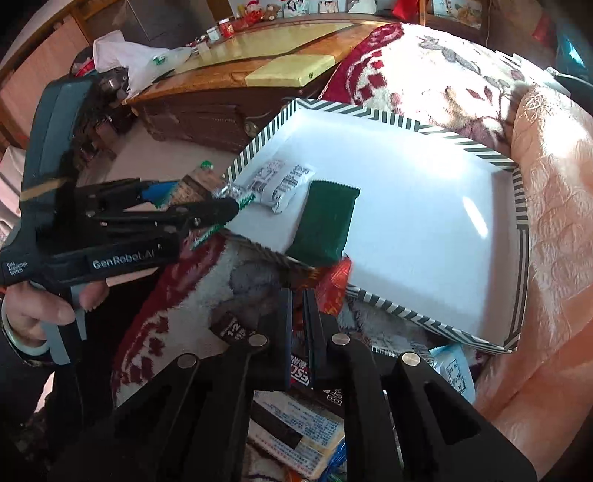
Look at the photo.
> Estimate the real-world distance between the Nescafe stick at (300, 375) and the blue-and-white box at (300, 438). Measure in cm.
4.7 centimeters
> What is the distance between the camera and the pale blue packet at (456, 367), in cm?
12.5 centimeters
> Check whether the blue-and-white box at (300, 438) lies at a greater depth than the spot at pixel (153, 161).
no
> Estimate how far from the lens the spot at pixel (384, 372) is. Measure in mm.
66 millimeters
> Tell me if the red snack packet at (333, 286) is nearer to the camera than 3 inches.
no
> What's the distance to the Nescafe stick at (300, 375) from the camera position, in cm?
13.0 centimeters
